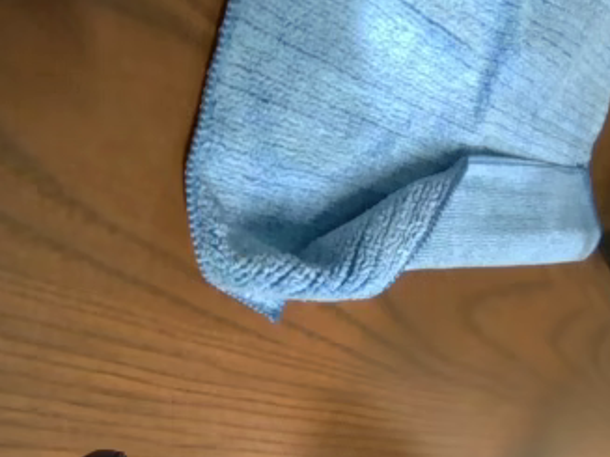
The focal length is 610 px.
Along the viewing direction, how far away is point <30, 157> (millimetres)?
Point <30, 157> lies at roughly 193 millimetres from the camera.
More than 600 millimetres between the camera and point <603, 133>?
nope
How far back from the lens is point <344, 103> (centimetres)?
From where the picture was taken, point <344, 103> is about 25.6 centimetres away.
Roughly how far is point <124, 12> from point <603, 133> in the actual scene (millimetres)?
The estimated distance from point <603, 133> to point <124, 12> is 346 millimetres.
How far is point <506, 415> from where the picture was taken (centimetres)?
Measured from the camera, point <506, 415> is 44.8 centimetres away.
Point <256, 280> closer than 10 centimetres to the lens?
nope
